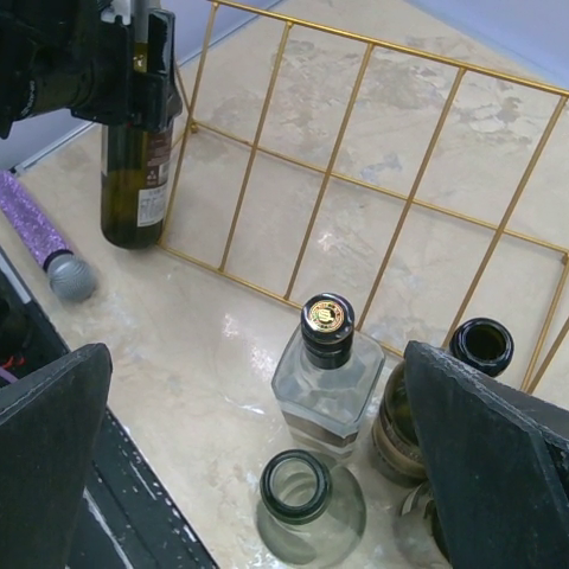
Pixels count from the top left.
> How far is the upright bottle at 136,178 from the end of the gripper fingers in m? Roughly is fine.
0.44
